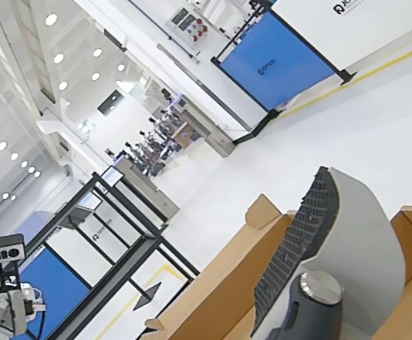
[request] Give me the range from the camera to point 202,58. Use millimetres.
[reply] Somewhere near 3655 mm.
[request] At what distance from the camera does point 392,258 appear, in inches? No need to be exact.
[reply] Looks like 4 in.
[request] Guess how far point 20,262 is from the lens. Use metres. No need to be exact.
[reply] Around 0.56 m.
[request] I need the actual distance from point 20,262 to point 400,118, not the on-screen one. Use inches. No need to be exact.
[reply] Around 102 in, point to point.
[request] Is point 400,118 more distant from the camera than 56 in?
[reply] Yes
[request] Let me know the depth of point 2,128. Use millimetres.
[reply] It's roughly 6030 mm from the lens.
